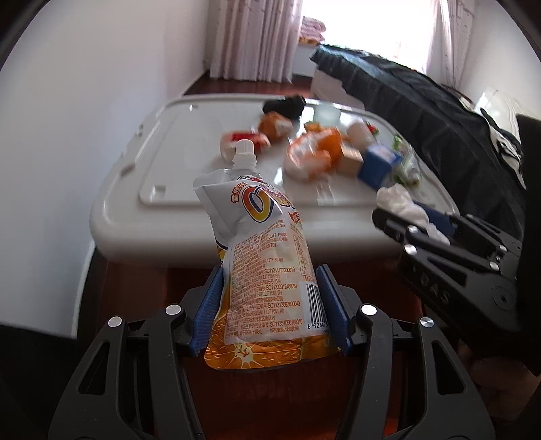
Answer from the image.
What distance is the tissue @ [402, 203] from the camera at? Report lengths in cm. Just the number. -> 14.5
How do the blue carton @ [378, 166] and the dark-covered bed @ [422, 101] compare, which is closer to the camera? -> blue carton
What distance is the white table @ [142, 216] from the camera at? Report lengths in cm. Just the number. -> 21.7
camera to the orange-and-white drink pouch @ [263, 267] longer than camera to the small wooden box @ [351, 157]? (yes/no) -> No.
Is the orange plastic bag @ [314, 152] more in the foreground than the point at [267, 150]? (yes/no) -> Yes.
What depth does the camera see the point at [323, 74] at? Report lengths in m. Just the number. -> 1.129
